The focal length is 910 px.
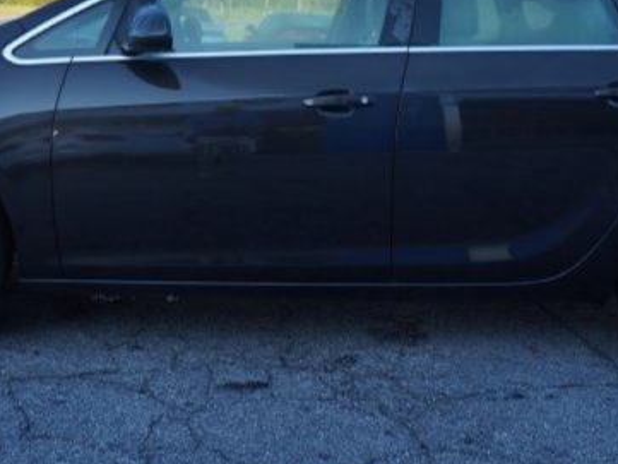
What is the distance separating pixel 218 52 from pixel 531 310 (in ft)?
5.96

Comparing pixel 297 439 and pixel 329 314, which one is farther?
pixel 329 314

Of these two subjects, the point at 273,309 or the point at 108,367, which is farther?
the point at 273,309

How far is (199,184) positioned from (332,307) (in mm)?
1056

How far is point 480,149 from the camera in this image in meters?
3.22

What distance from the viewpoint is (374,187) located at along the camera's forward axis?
3.21 metres

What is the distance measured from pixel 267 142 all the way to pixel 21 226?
0.94 metres

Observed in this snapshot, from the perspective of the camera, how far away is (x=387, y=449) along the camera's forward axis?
2757 mm

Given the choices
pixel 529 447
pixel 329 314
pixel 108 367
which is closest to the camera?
pixel 529 447

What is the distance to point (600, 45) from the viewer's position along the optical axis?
328cm

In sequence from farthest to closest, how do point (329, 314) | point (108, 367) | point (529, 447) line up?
point (329, 314), point (108, 367), point (529, 447)

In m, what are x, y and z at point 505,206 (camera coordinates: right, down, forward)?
(0.70, -0.09, 3.28)

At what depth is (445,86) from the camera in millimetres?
3180

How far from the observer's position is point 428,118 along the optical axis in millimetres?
3177

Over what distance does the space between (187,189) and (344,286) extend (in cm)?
67

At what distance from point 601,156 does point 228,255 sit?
4.52 feet

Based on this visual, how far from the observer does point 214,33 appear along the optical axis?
3.26 metres

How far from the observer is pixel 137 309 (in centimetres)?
390

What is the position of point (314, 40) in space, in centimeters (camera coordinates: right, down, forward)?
(2, -69, 325)

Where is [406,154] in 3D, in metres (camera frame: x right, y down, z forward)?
(0.34, -0.27, 3.19)

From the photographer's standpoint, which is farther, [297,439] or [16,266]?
[16,266]

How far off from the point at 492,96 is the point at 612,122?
0.44 metres

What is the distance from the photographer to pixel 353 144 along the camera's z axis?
317cm
